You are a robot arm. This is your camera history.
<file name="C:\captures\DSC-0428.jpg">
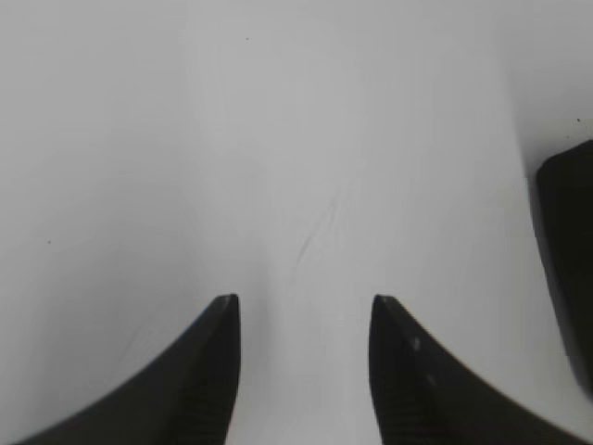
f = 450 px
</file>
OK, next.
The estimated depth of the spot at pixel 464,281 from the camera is 0.24 metres.
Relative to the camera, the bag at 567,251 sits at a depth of 0.25 metres.
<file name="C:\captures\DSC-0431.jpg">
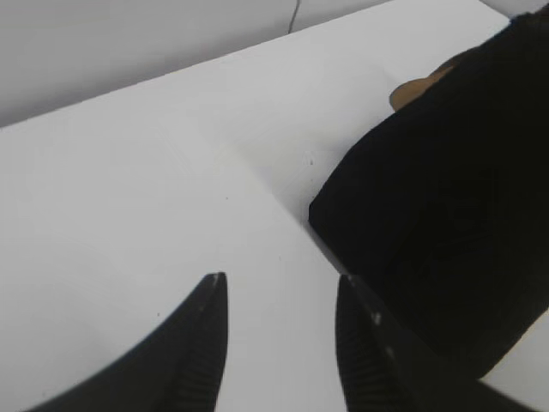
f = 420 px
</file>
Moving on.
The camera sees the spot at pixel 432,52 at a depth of 0.59 metres.
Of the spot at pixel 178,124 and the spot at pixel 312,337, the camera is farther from the spot at pixel 178,124.
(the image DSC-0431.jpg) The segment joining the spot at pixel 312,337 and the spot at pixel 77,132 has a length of 0.24 metres.
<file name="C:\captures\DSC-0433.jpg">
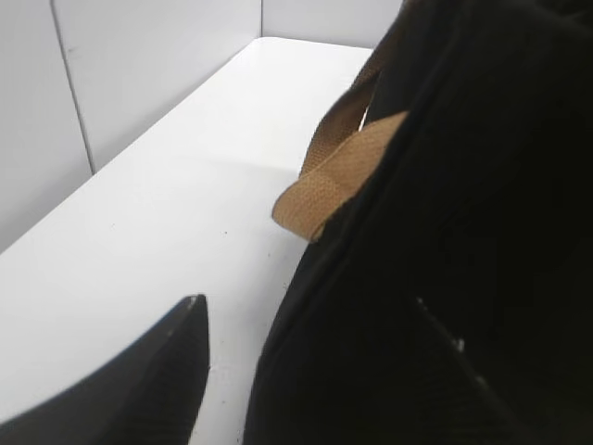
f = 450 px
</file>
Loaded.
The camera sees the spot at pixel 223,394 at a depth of 0.24 metres.
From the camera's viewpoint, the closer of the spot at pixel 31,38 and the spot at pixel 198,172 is the spot at pixel 31,38.
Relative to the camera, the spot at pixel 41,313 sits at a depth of 0.27 metres.
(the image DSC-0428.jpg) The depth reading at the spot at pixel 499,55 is 0.29 metres.
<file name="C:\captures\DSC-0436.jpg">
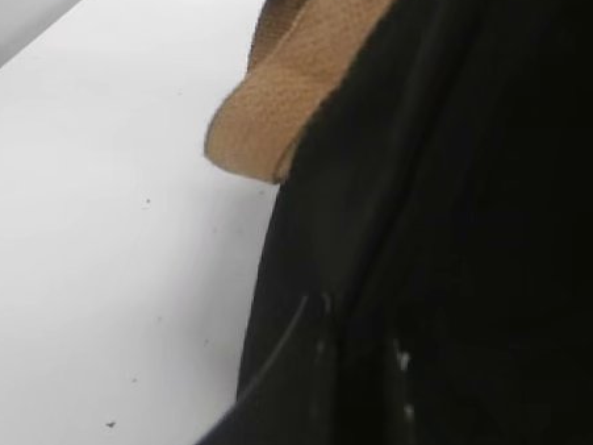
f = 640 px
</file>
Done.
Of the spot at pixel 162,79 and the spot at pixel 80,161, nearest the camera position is the spot at pixel 80,161.
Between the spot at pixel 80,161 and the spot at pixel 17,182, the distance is 0.03 metres.
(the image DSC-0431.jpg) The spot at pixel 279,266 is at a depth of 0.31 metres.
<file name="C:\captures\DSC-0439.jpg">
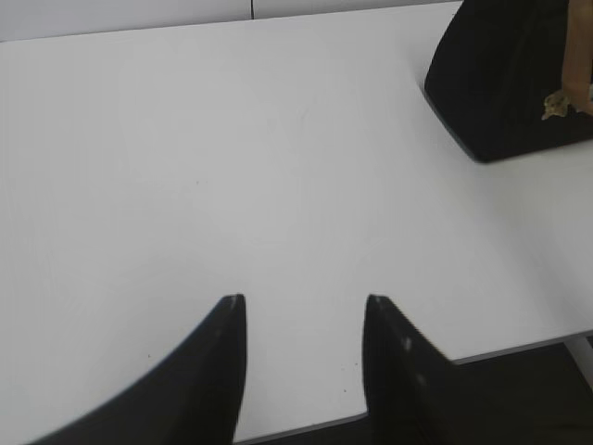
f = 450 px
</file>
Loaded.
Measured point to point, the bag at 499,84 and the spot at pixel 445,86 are 0.08 metres apart.
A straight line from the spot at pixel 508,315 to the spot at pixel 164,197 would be 0.32 metres long.
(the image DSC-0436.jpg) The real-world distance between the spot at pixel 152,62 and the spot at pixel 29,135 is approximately 0.08 metres.
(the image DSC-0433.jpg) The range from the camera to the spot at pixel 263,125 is 0.47 metres.
